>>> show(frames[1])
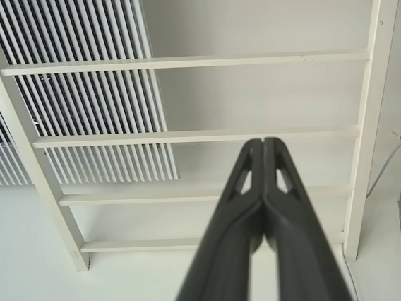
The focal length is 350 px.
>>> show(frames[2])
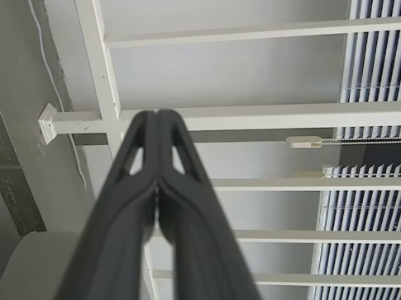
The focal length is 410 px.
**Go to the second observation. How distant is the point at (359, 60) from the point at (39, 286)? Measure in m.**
0.758

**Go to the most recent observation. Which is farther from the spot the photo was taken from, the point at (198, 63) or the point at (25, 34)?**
point at (198, 63)

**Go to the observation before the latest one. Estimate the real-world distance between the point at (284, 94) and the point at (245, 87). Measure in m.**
0.119

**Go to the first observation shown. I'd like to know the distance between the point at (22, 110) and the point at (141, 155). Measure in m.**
0.310

